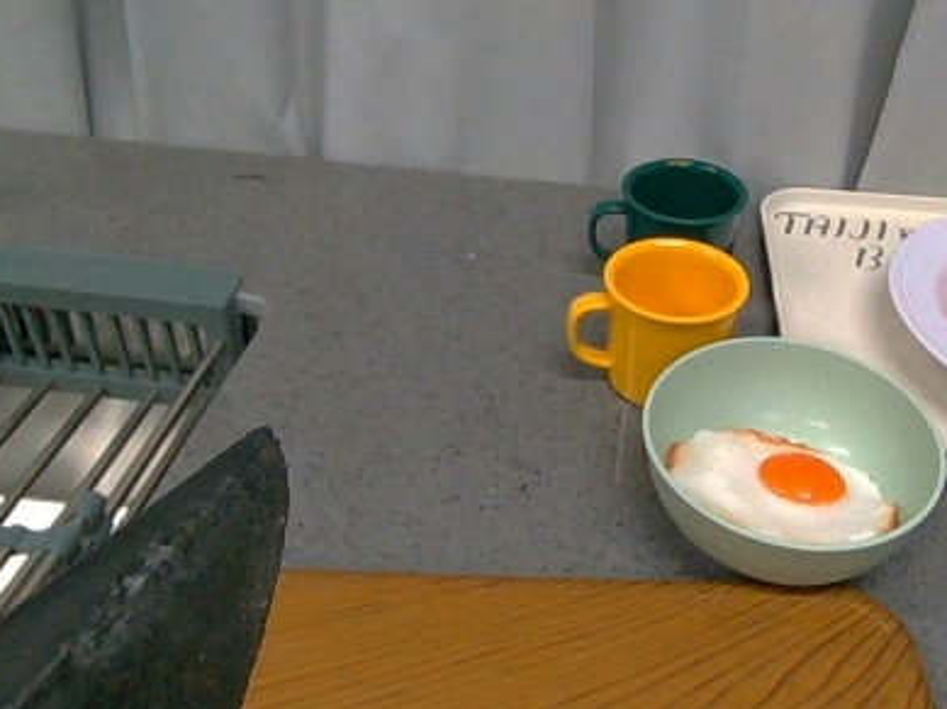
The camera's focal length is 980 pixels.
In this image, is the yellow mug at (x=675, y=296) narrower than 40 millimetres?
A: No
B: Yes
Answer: A: No
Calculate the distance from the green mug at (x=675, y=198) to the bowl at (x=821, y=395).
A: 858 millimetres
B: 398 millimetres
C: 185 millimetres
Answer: C: 185 millimetres
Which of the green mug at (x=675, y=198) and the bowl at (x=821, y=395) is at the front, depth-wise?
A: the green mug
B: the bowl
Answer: B: the bowl
